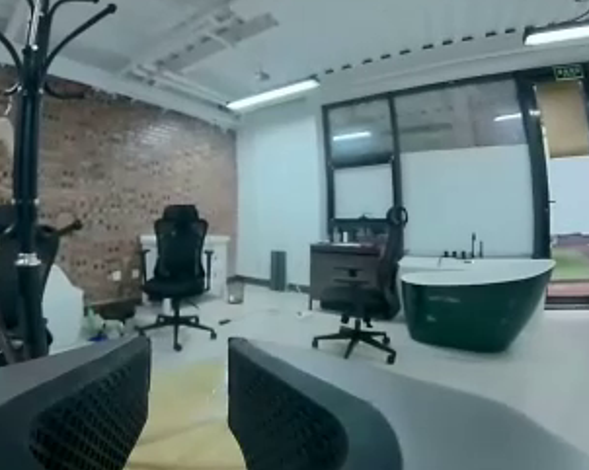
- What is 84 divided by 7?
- 84 divided by 7 is 12.
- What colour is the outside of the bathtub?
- Dark green
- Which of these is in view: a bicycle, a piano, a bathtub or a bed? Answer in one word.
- Bathtub
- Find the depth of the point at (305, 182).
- 6.37m or so.
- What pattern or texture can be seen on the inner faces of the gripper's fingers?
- They have a dark, mesh-like grid texture.
